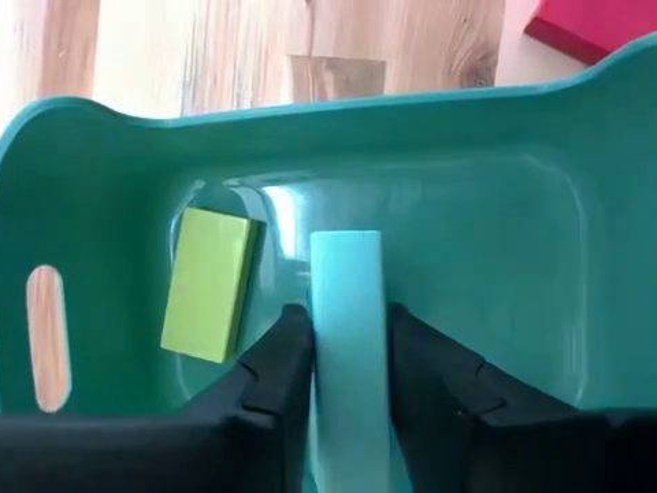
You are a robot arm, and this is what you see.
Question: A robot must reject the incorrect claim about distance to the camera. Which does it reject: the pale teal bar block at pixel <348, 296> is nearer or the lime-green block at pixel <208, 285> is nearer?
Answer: the lime-green block is nearer

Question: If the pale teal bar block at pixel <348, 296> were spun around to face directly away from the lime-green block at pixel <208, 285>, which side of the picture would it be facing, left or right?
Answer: right

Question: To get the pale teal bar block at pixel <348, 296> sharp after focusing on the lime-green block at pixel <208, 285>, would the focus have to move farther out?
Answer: no

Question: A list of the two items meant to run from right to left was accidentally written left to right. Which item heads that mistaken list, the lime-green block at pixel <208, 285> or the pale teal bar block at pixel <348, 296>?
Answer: the lime-green block

